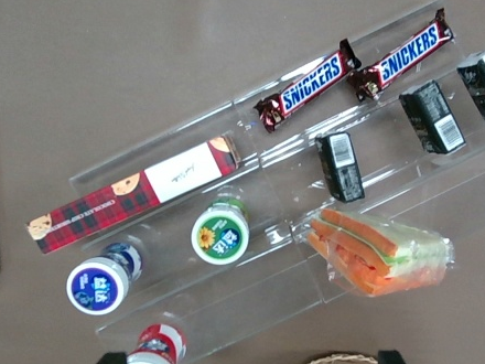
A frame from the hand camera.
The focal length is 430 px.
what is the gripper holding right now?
nothing that can be seen
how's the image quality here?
it's a bit soft and grainy, but the lighting is good enough to make out the items.
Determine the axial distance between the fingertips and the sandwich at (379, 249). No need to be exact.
183 millimeters
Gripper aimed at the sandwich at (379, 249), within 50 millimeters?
no
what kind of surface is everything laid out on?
clear plastic trays on a plain brownish-grey surface
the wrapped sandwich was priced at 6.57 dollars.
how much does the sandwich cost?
the sandwich costs 6.57 dollars.
